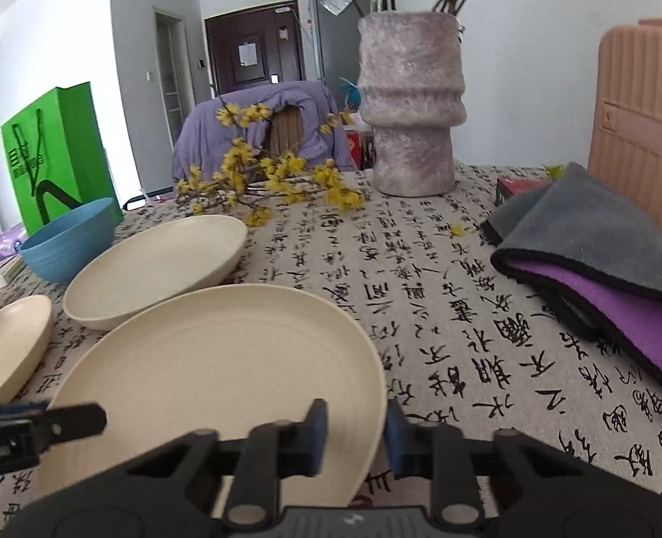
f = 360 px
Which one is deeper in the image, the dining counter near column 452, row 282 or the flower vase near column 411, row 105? the flower vase
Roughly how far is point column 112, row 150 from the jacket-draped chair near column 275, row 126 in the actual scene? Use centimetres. They're about 212.9 cm apart.
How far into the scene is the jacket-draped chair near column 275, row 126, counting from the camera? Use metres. It's roughly 1.047 m from the lens.
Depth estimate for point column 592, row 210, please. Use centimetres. Roughly 22.7 cm.
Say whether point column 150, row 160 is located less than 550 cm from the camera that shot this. Yes.
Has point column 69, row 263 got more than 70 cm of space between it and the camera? No.
